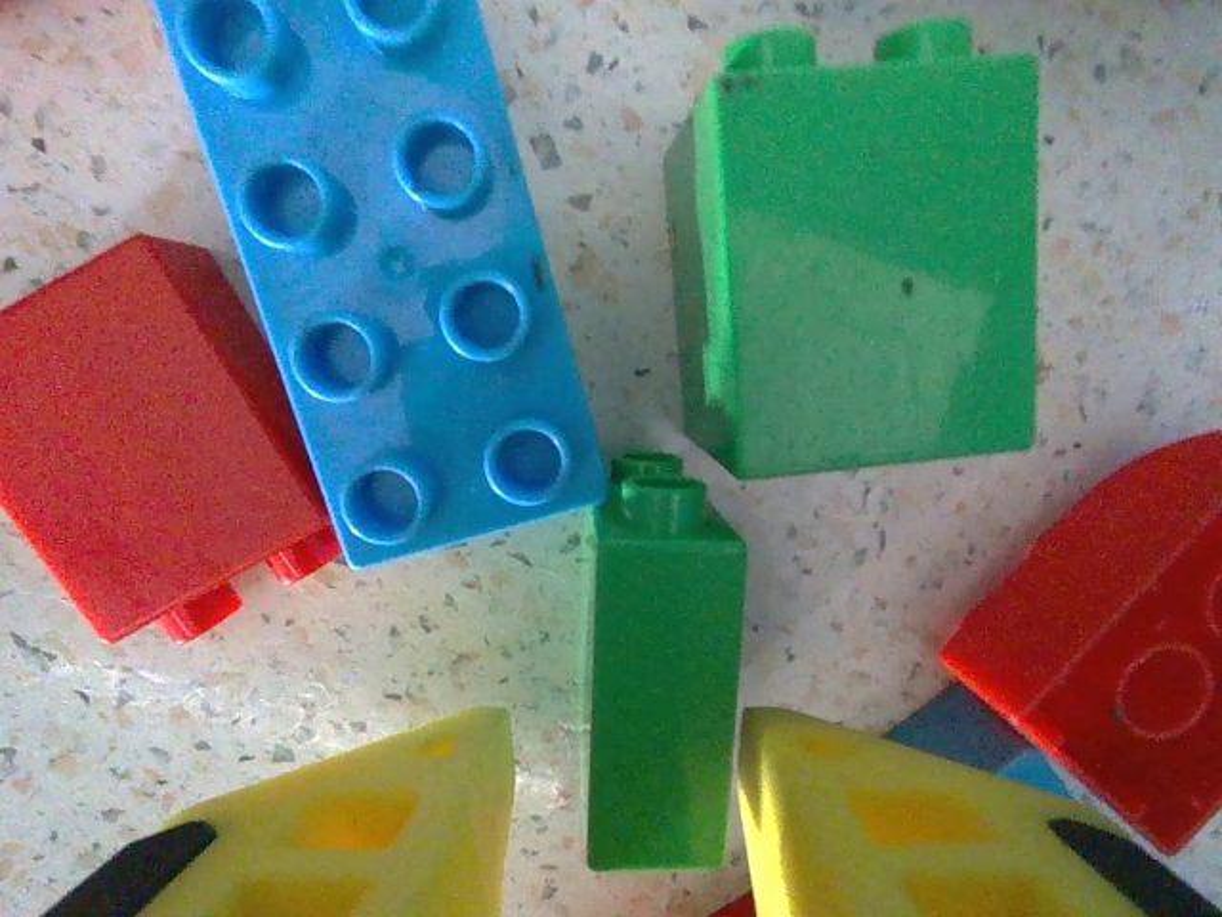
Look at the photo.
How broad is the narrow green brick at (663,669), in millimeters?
16 mm
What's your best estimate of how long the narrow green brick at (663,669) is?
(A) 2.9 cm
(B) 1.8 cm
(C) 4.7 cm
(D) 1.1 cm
C
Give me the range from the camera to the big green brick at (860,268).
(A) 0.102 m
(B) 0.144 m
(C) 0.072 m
C
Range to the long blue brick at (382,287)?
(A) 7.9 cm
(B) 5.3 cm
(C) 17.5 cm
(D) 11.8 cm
A
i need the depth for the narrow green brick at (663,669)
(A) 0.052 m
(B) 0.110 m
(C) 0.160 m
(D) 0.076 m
D
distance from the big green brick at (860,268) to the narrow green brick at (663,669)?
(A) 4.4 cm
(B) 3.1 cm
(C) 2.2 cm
A
